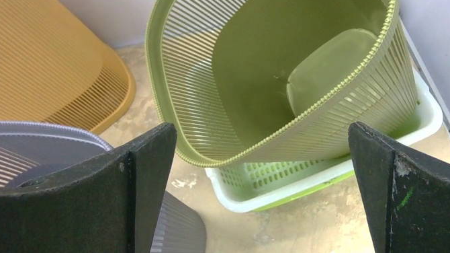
Left or right of the gripper: the green bin at column 277, row 46?
Answer:
Right.
How far is it from the fingertips to the grey bin at column 35, row 147?
Answer:
27.1 centimetres.
How far is it, along the gripper's heading, from the fingertips to the green bin at column 277, row 46?
Answer:
29.4 centimetres.
How big is the gap between the gripper tips and the tray at column 324, row 177?
Answer:
27.4 centimetres.
